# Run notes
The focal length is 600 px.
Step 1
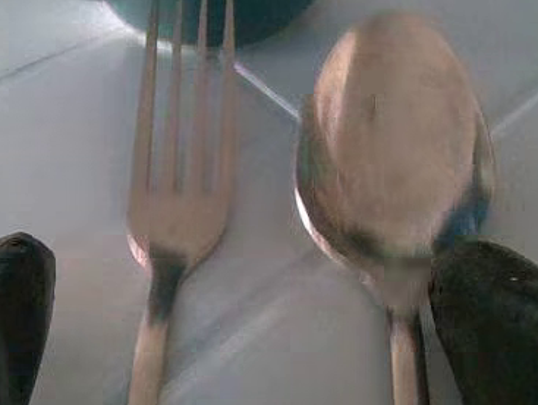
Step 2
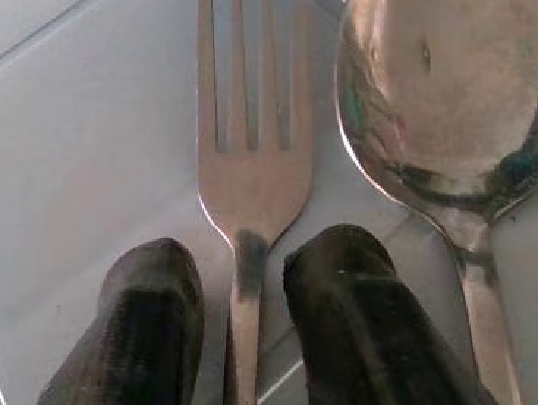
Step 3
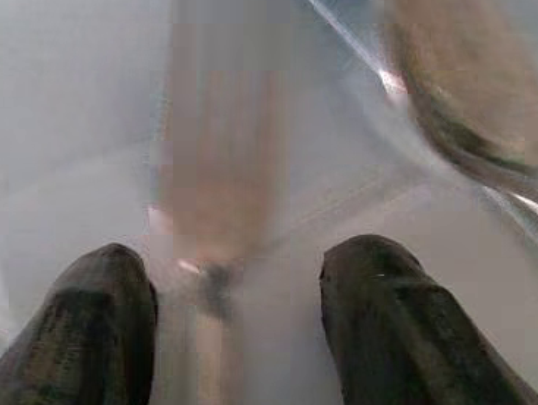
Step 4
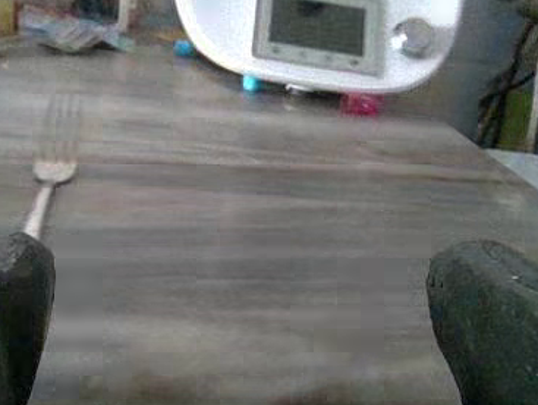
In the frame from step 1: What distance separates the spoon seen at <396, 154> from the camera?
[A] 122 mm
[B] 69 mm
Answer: A
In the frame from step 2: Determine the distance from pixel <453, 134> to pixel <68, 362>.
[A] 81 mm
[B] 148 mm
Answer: A
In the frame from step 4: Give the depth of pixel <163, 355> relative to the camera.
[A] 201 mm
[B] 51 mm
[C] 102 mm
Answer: A
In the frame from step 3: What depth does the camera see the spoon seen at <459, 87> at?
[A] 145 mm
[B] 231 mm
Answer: A
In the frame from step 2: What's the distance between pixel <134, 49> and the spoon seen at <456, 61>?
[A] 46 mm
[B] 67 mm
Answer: B
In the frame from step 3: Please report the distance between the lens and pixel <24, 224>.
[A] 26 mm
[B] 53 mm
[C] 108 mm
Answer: C
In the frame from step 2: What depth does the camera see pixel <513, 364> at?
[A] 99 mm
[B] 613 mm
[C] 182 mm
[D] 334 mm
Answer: A
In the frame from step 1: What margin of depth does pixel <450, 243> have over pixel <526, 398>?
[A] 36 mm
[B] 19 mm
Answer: A
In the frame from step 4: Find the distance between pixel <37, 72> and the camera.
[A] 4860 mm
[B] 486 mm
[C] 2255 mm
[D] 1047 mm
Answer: B
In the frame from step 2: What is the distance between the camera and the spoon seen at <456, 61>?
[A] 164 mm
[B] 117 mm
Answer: B
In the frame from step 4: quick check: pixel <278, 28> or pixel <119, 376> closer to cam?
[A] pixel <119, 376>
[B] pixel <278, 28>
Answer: A
